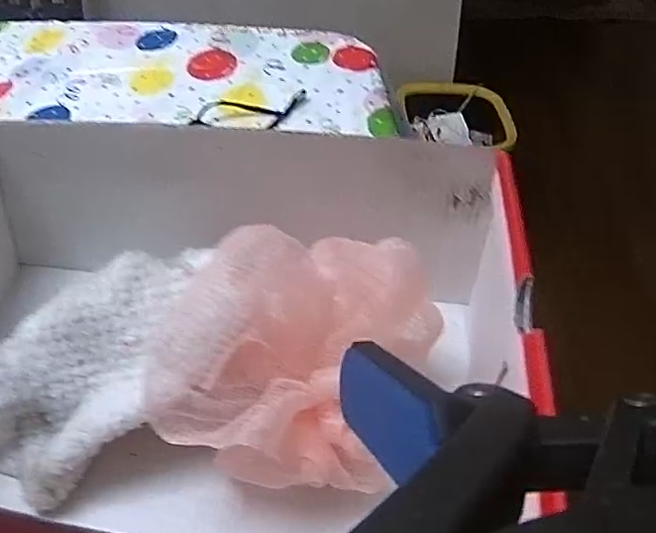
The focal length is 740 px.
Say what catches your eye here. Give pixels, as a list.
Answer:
- pink mesh bath sponge [295,346]

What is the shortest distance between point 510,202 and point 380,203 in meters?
0.075

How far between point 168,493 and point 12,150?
19.5 cm

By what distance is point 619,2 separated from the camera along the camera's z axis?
2.468 meters

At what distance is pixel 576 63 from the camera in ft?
6.936

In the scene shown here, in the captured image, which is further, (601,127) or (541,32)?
(541,32)

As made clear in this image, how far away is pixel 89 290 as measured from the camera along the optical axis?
32.6 centimetres

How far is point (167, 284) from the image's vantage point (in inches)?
12.88

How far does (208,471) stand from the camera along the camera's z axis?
12.98 inches

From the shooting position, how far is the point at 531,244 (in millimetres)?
1538

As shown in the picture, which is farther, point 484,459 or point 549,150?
point 549,150

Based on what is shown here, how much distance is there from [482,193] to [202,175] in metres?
0.141

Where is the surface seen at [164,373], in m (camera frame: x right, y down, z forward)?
(-0.062, 0.042, 0.277)

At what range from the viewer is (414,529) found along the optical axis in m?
0.074

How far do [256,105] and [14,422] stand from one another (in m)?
0.327

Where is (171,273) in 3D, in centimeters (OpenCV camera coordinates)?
(-7.0, 0.4, 32.9)

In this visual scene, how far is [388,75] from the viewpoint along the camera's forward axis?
4.777 feet

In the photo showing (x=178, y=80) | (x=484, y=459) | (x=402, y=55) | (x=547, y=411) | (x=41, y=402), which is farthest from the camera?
(x=402, y=55)
